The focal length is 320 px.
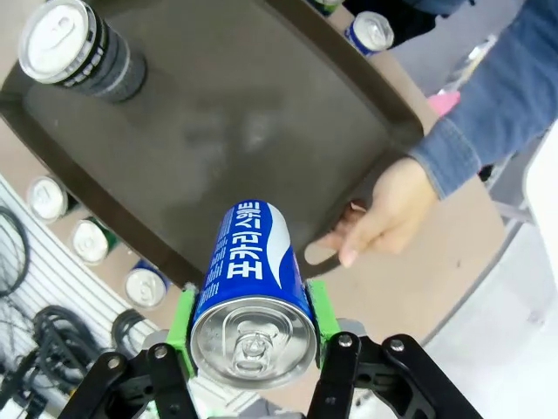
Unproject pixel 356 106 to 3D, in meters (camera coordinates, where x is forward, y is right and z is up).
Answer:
(0.317, 0.081, 0.116)

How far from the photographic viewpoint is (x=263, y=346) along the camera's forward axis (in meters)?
0.11

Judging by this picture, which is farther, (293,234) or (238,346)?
(293,234)

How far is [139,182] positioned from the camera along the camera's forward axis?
1.004 feet

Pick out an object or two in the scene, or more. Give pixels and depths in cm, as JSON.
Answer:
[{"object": "tray", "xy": [226, 131], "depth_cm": 30.5}]

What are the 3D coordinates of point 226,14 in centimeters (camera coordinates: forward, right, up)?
(27.0, -5.3, 20.1)

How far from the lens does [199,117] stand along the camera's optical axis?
0.974 feet

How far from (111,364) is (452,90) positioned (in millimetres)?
1623

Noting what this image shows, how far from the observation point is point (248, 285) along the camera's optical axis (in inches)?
4.50

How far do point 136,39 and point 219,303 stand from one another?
11.23 inches

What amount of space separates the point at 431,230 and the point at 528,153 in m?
1.67

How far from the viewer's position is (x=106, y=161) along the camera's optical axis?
0.963 feet

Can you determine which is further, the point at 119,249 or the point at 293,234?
the point at 119,249

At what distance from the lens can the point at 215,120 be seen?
0.30m

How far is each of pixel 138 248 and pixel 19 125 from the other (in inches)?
7.42

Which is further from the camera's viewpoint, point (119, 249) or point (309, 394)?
point (309, 394)

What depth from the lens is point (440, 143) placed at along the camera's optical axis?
268 mm

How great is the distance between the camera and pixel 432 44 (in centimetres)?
129.4
